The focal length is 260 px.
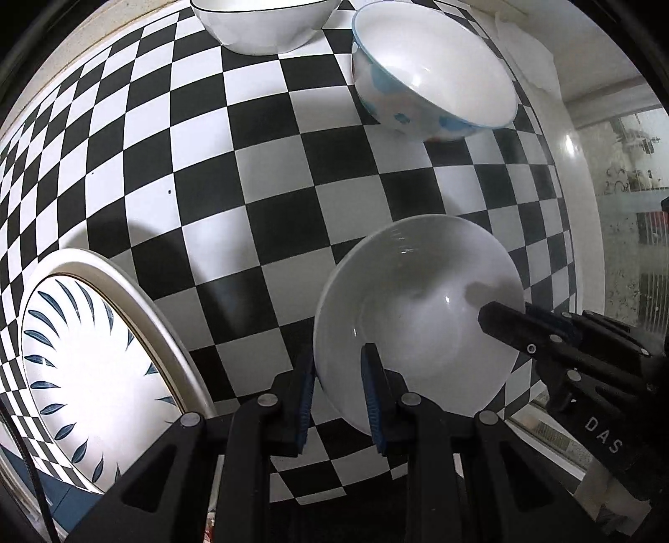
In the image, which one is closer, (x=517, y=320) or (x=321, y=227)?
(x=517, y=320)

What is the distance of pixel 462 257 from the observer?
124 millimetres

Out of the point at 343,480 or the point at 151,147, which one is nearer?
the point at 151,147

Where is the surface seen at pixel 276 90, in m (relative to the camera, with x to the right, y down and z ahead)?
(-0.042, -0.134, 0.139)

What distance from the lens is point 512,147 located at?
0.586 ft

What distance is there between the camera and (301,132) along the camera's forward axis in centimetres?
14.5

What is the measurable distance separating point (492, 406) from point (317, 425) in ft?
0.543

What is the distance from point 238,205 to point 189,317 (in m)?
0.076

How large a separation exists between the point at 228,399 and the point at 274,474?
7.8 centimetres

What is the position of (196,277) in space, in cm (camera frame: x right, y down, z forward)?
(-8.5, -0.3, 14.0)

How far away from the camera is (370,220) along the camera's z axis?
15.7 cm

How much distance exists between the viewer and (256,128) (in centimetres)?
14.0

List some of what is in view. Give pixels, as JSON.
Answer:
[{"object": "glass door", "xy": [631, 209]}]

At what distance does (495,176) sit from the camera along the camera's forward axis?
0.175 m

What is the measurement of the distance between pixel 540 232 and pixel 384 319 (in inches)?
7.52

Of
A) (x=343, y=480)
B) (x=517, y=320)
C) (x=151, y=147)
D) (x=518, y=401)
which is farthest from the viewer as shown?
(x=518, y=401)

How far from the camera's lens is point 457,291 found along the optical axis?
0.142 meters

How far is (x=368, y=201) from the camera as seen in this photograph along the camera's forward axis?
0.156m
